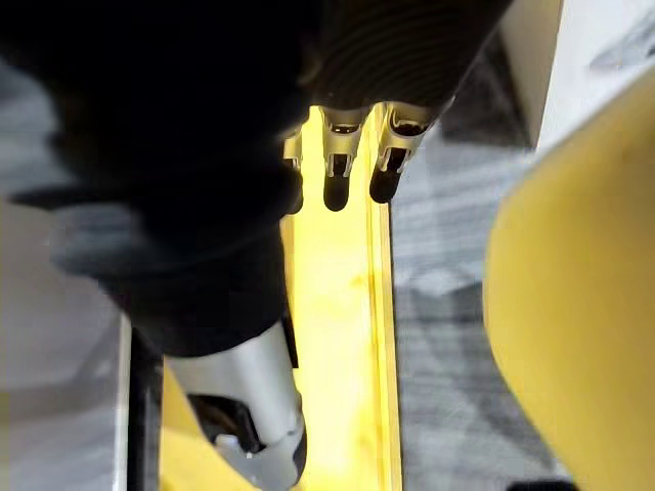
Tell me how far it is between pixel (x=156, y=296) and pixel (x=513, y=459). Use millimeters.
It's about 608mm.
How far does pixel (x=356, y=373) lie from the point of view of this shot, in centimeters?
It's 41.5cm away.
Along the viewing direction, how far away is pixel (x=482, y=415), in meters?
0.496m or so.
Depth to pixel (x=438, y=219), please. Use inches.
Pixel (x=438, y=219) sits about 21.7in away.
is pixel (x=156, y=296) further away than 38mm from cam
yes
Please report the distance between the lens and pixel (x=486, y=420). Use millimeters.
It's 493mm away.
